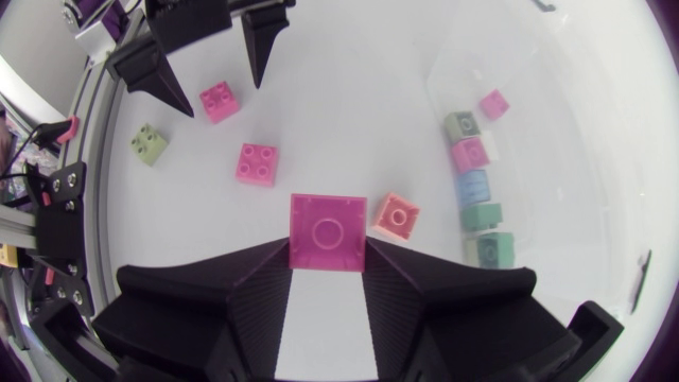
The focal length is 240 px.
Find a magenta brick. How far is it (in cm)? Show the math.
Location: (327, 227)
Edge pixels: (290, 231), (364, 234)
Size in pixels = √((364 − 290)² + (234 − 231)²) = 74 px
Real size ≈ 3.1 cm
Depth = focal length × real size / size in pixels = 240 × 3.1 / 74 = 10.1 cm
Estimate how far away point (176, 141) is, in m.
0.211
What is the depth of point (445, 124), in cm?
24.6
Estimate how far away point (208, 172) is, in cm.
20.7
